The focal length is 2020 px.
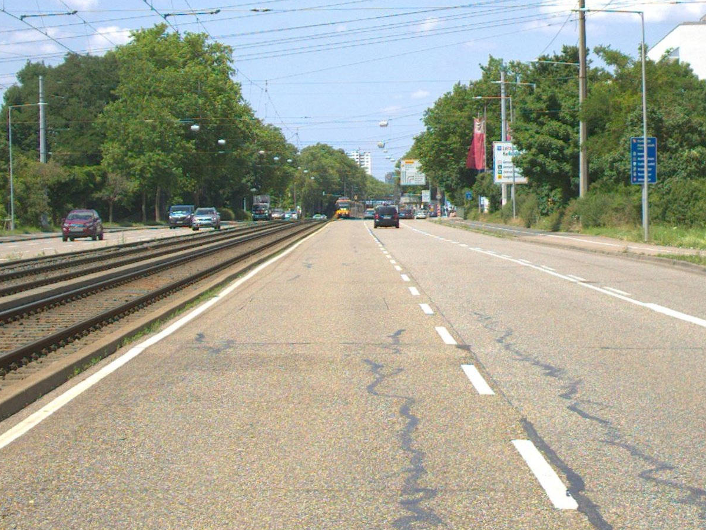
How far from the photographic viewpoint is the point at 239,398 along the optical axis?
1566 cm

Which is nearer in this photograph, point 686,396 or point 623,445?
point 623,445

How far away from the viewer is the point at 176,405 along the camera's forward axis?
49.9ft

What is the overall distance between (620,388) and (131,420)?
4.48 m

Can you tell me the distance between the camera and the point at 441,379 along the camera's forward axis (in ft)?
57.2

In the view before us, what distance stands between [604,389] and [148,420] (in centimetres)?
427

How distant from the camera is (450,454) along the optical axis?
12.3m

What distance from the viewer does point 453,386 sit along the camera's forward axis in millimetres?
16722

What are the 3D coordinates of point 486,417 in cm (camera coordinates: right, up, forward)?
(95, -108, 1440)

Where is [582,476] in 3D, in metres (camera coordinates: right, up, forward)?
(1.29, -1.18, 11.34)

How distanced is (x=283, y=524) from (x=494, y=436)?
380cm

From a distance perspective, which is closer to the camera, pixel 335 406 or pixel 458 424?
pixel 458 424

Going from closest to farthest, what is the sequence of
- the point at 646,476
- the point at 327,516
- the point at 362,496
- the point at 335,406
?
the point at 327,516
the point at 362,496
the point at 646,476
the point at 335,406

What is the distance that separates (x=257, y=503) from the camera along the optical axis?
10273 millimetres

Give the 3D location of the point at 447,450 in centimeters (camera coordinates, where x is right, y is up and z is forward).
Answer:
(59, -114, 1254)

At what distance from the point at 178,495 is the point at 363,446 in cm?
236

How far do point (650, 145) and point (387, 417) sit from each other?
66285 mm

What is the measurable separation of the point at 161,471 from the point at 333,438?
1.85 metres

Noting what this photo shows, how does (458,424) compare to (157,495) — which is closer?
(157,495)

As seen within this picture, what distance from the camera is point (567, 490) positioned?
1072cm

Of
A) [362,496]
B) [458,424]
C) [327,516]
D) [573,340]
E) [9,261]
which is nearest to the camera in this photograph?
[327,516]

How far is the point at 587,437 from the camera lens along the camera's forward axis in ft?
43.2

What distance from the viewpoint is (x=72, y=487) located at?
10929 millimetres
